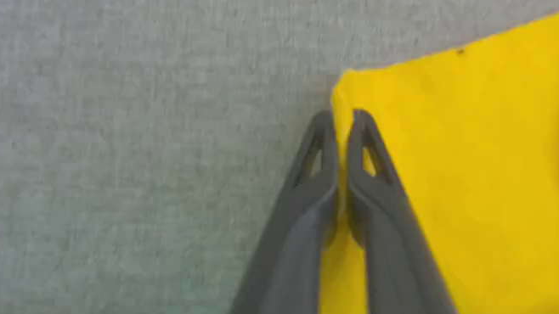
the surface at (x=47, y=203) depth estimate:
119 mm.
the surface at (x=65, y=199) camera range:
119 mm.
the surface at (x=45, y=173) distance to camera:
120 mm.
